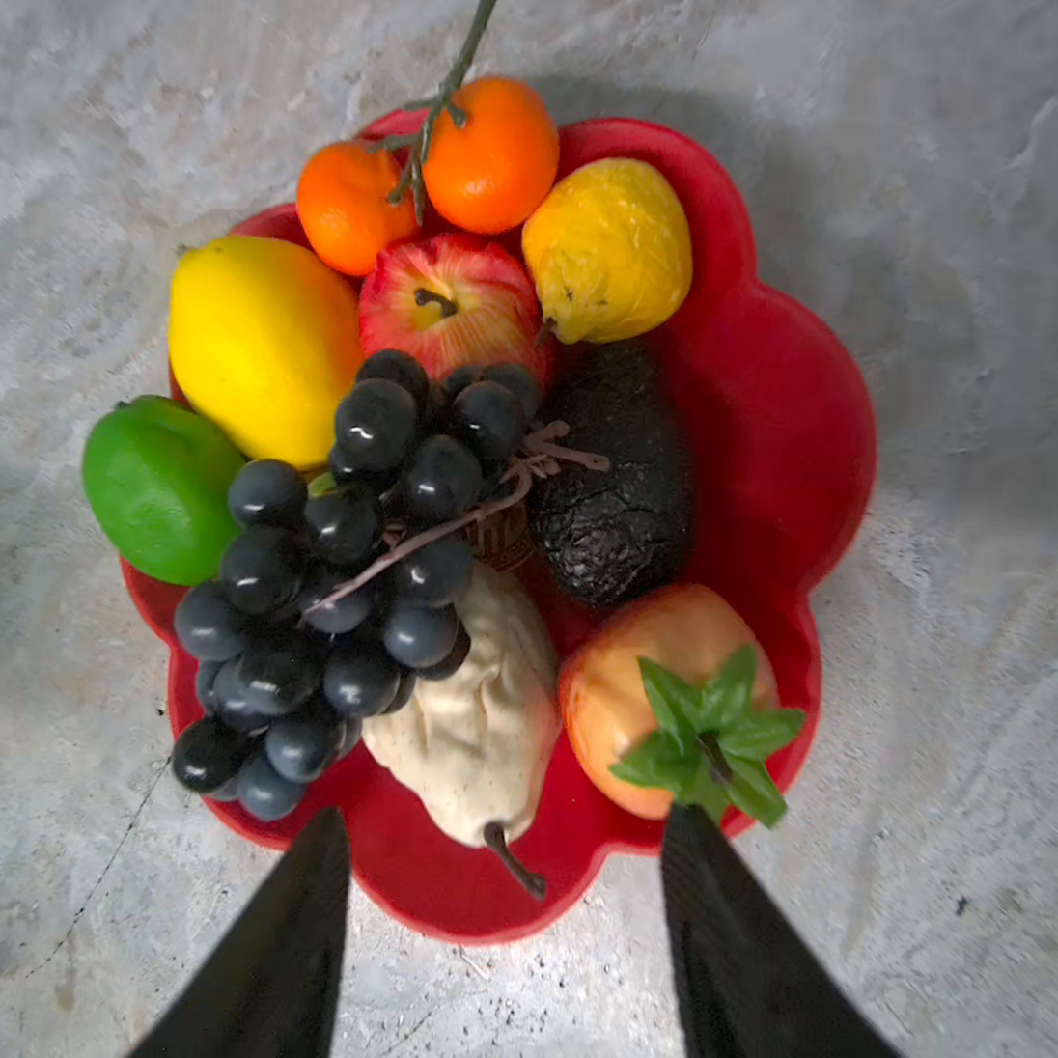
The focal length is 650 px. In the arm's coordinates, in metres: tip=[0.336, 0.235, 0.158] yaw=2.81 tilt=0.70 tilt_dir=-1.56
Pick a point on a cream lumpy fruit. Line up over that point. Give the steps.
Cream lumpy fruit: at (482, 703)
Where the gripper would land: (577, 737)
Error right in the image ≈ -0.028 m
Error up in the image ≈ 0.006 m
Image right, in the arm's axes = (cos(yaw), sin(yaw)) = (cos(2.81), sin(2.81)) = (-0.946, 0.326)
Image up, in the arm's axes = (-sin(yaw), cos(yaw)) = (-0.326, -0.946)
Move = error right × image right + error up × image up = -0.028 × (-0.946, 0.326) + 0.006 × (-0.326, -0.946) = (0.025, -0.015) m
Target = tip + move = (0.336, 0.235) + (0.025, -0.015) = (0.361, 0.220) m
Length of the move = √(0.025² + (-0.015)²) = 0.029 m
Lined up to begin with (within 0.02 m)? 0.029 ≥ 0.02, so no
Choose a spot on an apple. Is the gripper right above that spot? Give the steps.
Apple: at (442, 302)
Where the gripper would land: (577, 737)
Error right in the image ≈ -0.040 m
Error up in the image ≈ 0.117 m
Image right, in the arm's axes = (cos(yaw), sin(yaw)) = (cos(2.81), sin(2.81)) = (-0.946, 0.326)
Image up, in the arm's axes = (-sin(yaw), cos(yaw)) = (-0.326, -0.946)
Move = error right × image right + error up × image up = -0.040 × (-0.946, 0.326) + 0.117 × (-0.326, -0.946) = (0.000, -0.124) m
Target = tip + move = (0.336, 0.235) + (0.000, -0.124) = (0.336, 0.111) m
Length of the move = √(0.000² + (-0.124)²) = 0.124 m
Lined up (within 0.02 m)? 0.124 ≥ 0.02, so no
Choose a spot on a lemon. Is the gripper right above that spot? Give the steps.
Lemon: at (257, 345)
Where the gripper would land: (577, 737)
Error right in the image ≈ -0.101 m
Error up in the image ≈ 0.108 m
Image right, in the arm's axes = (cos(yaw), sin(yaw)) = (cos(2.81), sin(2.81)) = (-0.946, 0.326)
Image up, in the arm's axes = (-sin(yaw), cos(yaw)) = (-0.326, -0.946)
Move = error right × image right + error up × image up = -0.101 × (-0.946, 0.326) + 0.108 × (-0.326, -0.946) = (0.060, -0.135) m
Target = tip + move = (0.336, 0.235) + (0.060, -0.135) = (0.396, 0.100) m
Length of the move = √(0.060² + (-0.135)²) = 0.148 m
Lined up (within 0.02 m)? 0.148 ≥ 0.02, so no
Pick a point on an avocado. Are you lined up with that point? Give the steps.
Avocado: at (613, 481)
Where the gripper would land: (577, 737)
Error right in the image ≈ 0.009 m
Error up in the image ≈ 0.065 m
Image right, in the arm's axes = (cos(yaw), sin(yaw)) = (cos(2.81), sin(2.81)) = (-0.946, 0.326)
Image up, in the arm's axes = (-sin(yaw), cos(yaw)) = (-0.326, -0.946)
Move = error right × image right + error up × image up = 0.009 × (-0.946, 0.326) + 0.065 × (-0.326, -0.946) = (-0.030, -0.059) m
Target = tip + move = (0.336, 0.235) + (-0.030, -0.059) = (0.306, 0.176) m
Length of the move = √((-0.030)² + (-0.059)²) = 0.066 m
Lined up (within 0.02 m)? 0.066 ≥ 0.02, so no
